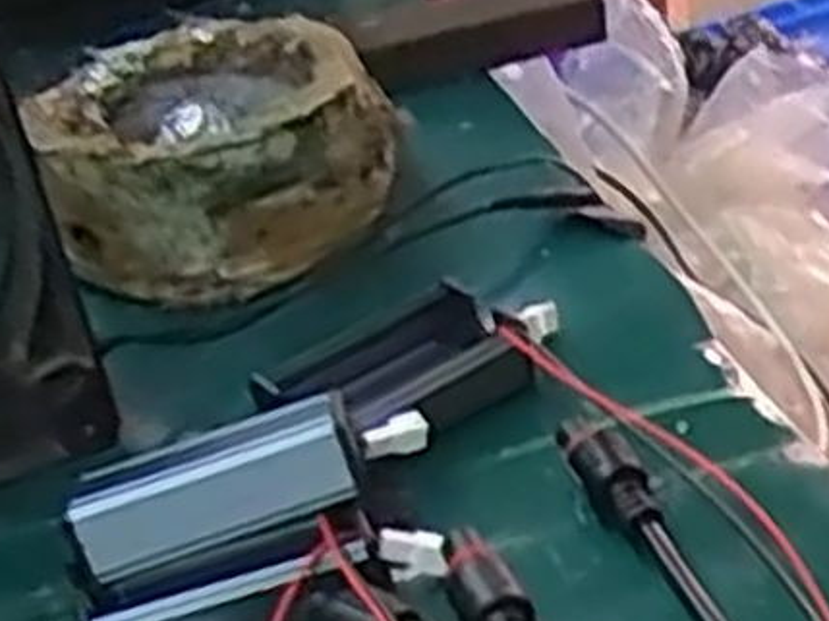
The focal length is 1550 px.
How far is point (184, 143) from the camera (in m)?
0.37
